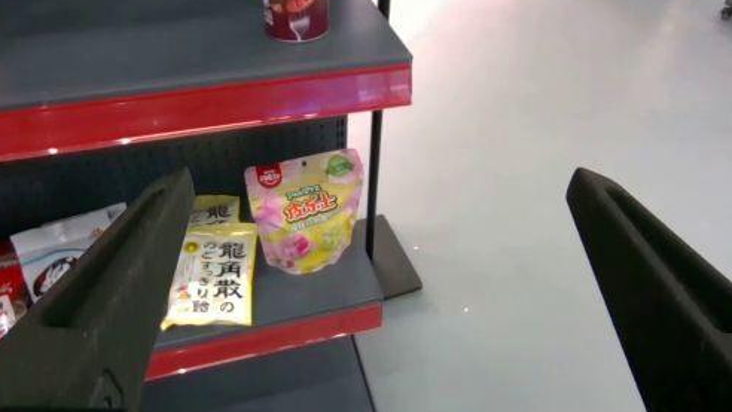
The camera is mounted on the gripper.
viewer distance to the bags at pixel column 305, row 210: 749 mm
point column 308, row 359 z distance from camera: 1189 mm
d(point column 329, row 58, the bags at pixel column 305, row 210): 321 mm
